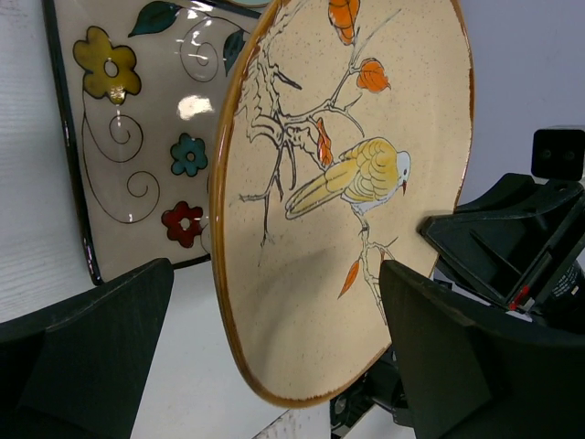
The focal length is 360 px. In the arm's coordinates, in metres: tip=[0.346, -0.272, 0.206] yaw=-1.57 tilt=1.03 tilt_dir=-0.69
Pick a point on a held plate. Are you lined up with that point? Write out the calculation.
Held plate: at (306, 247)
Going straight down, the gripper lands at: (275, 265)
Offset right in the image ~ 0.011 m
Offset up in the image ~ 0.007 m
Image right, in the arm's axes = (cos(yaw), sin(yaw)) = (cos(-1.57), sin(-1.57)) = (0.001, -1.000)
Image up, in the arm's axes = (-sin(yaw), cos(yaw)) = (1.000, 0.001)
Move = offset right * image right + offset up * image up = 0.011 * (0.001, -1.000) + 0.007 * (1.000, 0.001) = (0.007, -0.011) m
Target = tip + move = (0.346, -0.272) + (0.007, -0.011) = (0.353, -0.283) m
Length of the move = sqrt(0.007**2 + (-0.011)**2) = 0.013 m
Lined up (within 0.02 m)? 0.013 < 0.02, so yes
